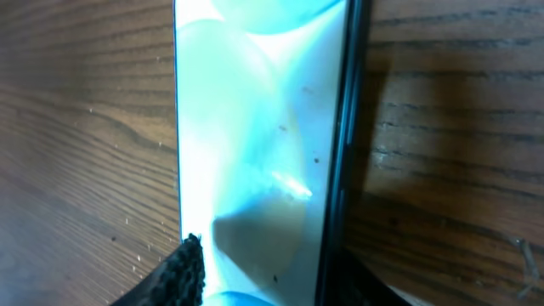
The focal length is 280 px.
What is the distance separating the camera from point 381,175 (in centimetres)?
8.6

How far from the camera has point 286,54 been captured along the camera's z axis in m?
0.08

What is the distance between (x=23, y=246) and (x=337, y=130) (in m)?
0.30

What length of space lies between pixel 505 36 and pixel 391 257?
0.226ft

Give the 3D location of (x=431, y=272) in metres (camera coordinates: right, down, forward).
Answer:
(0.050, 0.037, 0.085)

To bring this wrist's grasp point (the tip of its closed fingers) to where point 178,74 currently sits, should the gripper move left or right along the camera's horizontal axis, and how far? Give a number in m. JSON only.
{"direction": "left", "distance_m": 0.032}

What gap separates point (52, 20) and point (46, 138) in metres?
0.08

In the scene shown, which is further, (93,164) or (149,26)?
(93,164)

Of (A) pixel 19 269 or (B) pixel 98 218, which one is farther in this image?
(A) pixel 19 269

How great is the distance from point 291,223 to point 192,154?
4.3cm

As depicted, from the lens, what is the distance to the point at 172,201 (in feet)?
0.44

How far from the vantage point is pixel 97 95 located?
0.15 meters

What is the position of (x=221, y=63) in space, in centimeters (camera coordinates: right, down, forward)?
(-1.5, -2.8, 8.8)

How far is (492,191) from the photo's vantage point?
7.3 cm

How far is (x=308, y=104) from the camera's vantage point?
7.9 centimetres

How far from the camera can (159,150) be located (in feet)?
0.43

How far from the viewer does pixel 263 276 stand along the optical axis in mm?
90

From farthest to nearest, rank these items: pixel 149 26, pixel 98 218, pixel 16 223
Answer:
pixel 16 223 → pixel 98 218 → pixel 149 26

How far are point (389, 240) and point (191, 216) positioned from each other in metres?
0.07

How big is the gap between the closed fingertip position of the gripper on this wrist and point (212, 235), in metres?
0.02

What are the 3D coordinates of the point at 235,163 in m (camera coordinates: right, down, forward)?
(-0.011, 0.004, 0.090)

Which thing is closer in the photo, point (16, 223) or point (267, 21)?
point (267, 21)

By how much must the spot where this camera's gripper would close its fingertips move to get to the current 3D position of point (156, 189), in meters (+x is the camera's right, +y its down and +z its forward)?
(-0.057, -0.015, 0.044)

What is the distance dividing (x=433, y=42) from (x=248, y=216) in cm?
7.3

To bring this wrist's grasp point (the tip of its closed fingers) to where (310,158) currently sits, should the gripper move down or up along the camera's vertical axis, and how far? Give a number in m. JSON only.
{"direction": "up", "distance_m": 0.033}

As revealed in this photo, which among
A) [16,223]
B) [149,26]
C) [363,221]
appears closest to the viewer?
[363,221]

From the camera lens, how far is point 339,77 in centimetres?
7.6
